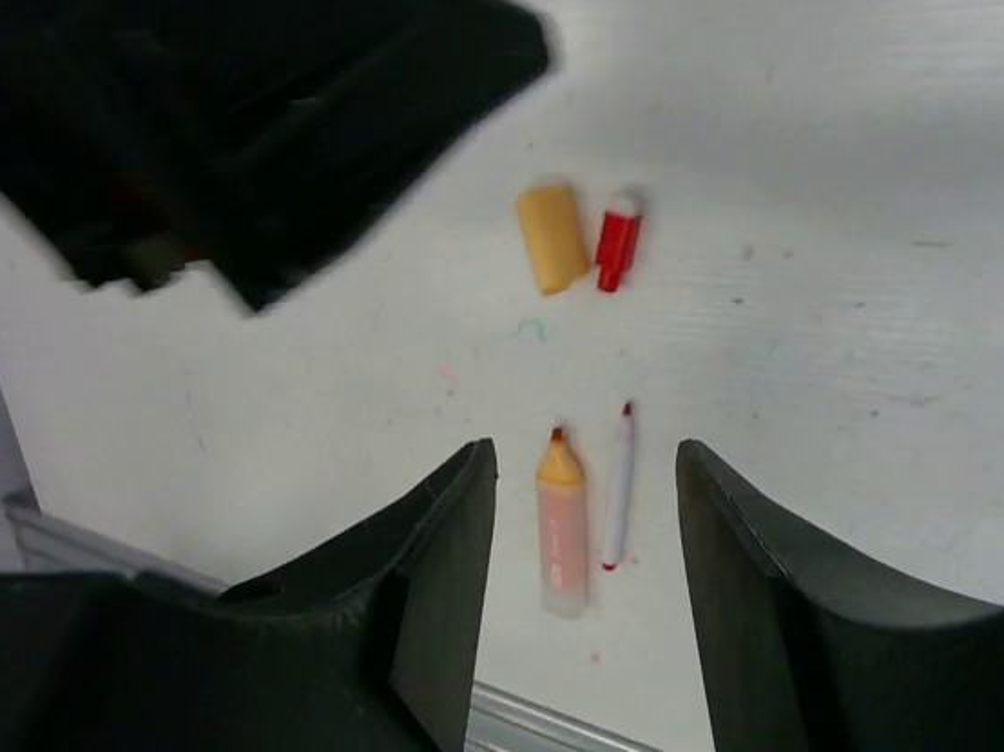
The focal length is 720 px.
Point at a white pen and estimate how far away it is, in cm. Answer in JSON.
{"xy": [626, 439], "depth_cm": 31.5}
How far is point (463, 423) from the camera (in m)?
0.36
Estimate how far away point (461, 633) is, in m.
0.11
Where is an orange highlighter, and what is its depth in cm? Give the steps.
Pixel: (562, 502)
Edges: (540, 524), (586, 521)
Apparent span = √((586 - 540)² + (524 - 521)²) = 46 px
Real span ≈ 2.1 cm
Distance = focal length × real span / apparent span = 720 × 2.1 / 46 = 32.9 cm
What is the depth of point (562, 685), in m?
0.38
